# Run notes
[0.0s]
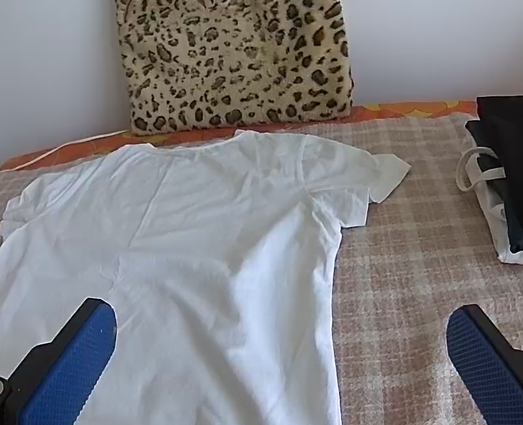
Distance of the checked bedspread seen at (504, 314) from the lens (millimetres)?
252 millimeters

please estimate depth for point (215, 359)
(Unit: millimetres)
275 millimeters

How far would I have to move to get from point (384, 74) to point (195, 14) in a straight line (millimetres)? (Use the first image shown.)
326 millimeters

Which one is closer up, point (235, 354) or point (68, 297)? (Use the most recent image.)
point (235, 354)

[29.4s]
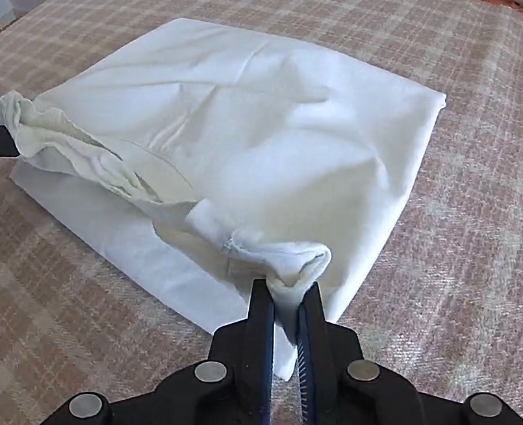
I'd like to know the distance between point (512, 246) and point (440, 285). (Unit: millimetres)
51 millimeters

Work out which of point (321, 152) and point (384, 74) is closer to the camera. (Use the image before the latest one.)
point (321, 152)

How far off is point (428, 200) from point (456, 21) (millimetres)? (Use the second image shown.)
224 millimeters

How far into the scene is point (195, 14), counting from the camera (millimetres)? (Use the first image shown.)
563 millimeters

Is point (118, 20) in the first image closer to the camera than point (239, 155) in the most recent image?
no

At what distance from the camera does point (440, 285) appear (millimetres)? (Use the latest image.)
182 millimeters

